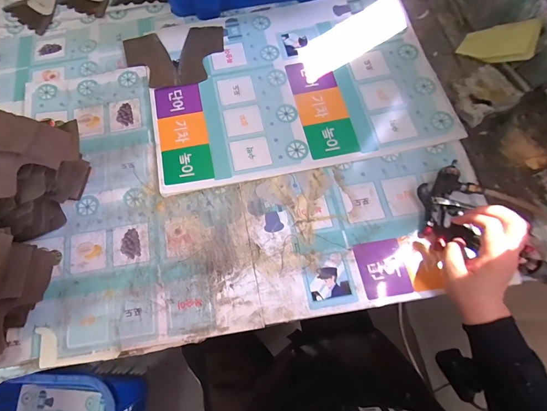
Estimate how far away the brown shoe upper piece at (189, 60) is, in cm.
61.5
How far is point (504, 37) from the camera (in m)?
0.52
